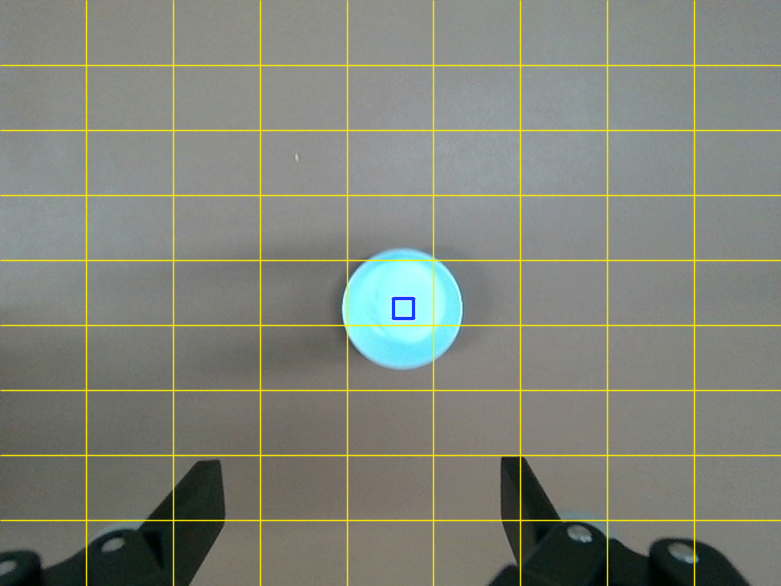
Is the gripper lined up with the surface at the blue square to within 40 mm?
yes
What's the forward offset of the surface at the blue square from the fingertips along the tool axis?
344 mm
